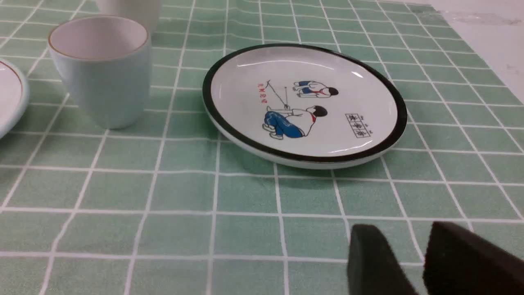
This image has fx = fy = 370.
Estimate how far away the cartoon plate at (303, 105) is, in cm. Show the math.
Physical size ≈ 18.8 cm
Edge pixels: (202, 87), (405, 125)
Size in the image = √((405 − 202)² + (125 − 87)²) = 207 px
Depth = focal length × physical size / size in the image = 370 × 18.8 / 207 = 33.6 cm
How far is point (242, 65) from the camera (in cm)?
39.6
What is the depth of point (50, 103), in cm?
34.4
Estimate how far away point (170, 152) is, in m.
0.313
